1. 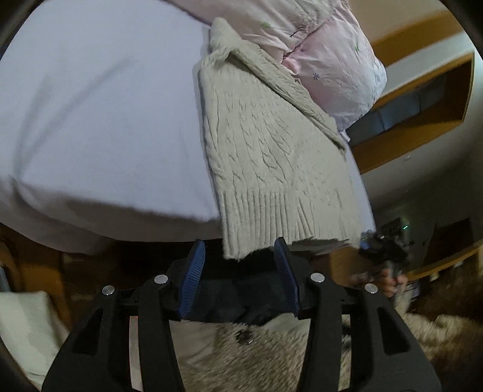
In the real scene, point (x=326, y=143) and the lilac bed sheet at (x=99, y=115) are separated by 40 cm, point to point.
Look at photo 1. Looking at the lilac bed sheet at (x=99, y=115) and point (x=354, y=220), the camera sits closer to the lilac bed sheet at (x=99, y=115).
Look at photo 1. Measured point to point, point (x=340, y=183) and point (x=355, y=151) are 158 cm apart.
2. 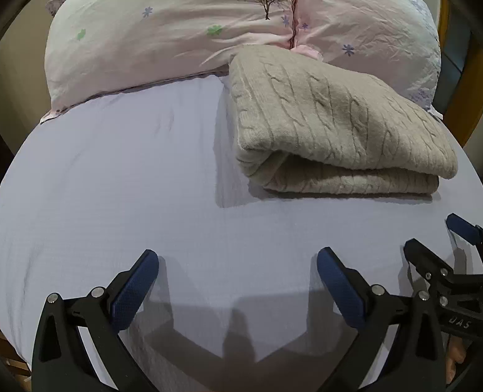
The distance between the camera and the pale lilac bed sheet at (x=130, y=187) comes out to 14 cm.
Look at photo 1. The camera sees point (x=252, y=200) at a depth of 14 cm.
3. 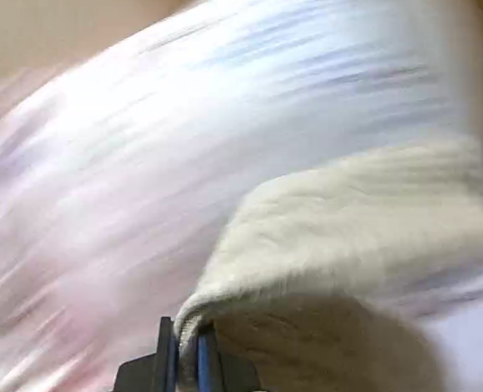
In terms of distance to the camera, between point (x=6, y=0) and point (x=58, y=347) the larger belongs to point (x=6, y=0).
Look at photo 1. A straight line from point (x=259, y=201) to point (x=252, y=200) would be 1 cm long.
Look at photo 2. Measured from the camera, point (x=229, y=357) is 8 cm away.
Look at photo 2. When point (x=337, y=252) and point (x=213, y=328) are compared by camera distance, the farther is point (x=337, y=252).
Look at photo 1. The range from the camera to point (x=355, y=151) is 155 cm.
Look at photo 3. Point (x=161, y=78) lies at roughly 31 cm from the camera.
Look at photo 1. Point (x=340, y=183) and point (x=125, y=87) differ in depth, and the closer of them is point (x=125, y=87).
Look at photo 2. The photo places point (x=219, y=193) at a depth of 14 cm.
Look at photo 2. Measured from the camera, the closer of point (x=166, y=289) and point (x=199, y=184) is point (x=166, y=289).
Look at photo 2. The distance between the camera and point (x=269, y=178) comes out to 12 cm.
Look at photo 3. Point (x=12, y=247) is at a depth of 35 cm.
